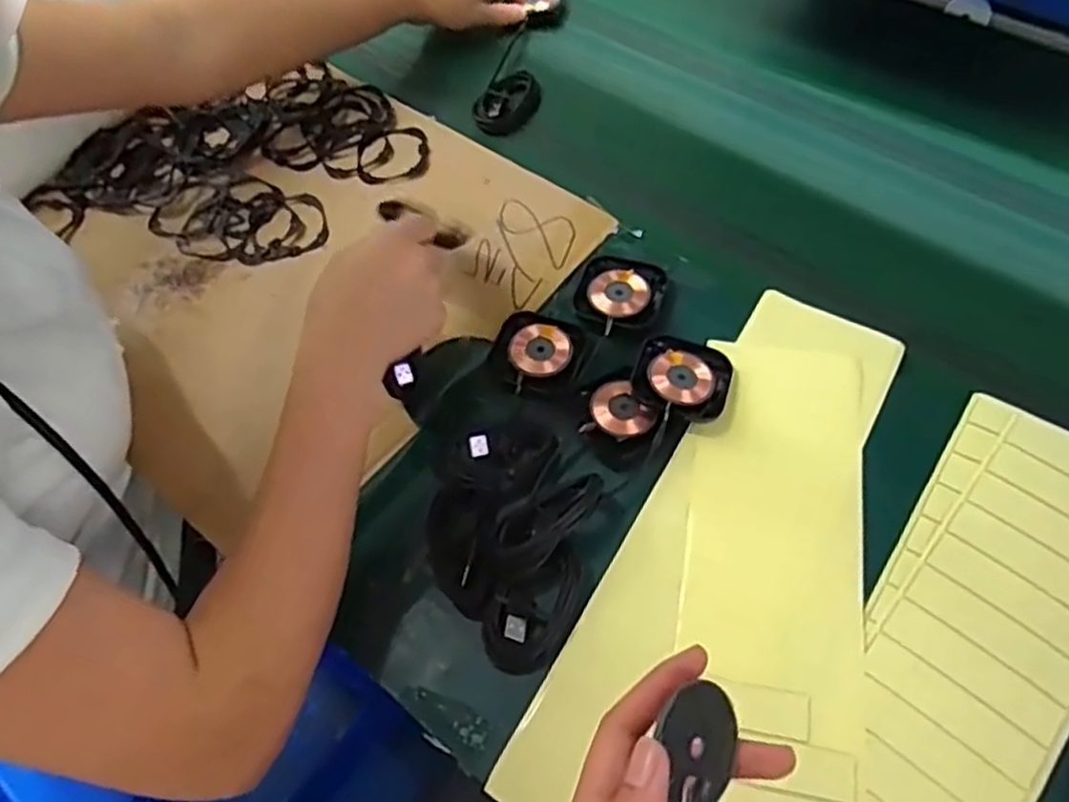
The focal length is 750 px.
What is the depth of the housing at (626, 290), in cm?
52.6
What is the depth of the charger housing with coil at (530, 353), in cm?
50.9
